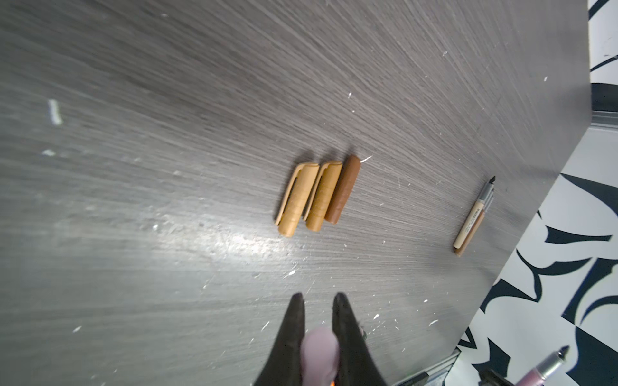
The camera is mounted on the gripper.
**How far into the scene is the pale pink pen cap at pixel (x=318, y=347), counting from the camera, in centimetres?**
6.6 centimetres

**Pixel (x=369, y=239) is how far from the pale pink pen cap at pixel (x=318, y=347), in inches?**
7.4 inches

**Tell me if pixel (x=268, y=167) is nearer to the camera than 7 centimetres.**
no

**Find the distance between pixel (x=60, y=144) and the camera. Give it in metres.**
0.099 metres

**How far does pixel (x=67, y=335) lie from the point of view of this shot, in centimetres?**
12.7 centimetres

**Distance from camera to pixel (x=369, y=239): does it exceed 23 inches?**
no

